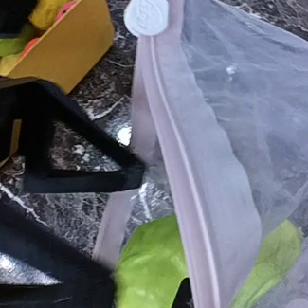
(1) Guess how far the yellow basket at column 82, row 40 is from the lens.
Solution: about 13.6 in
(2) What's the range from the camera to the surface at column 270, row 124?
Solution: about 12.5 in
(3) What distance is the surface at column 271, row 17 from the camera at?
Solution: about 15.0 in
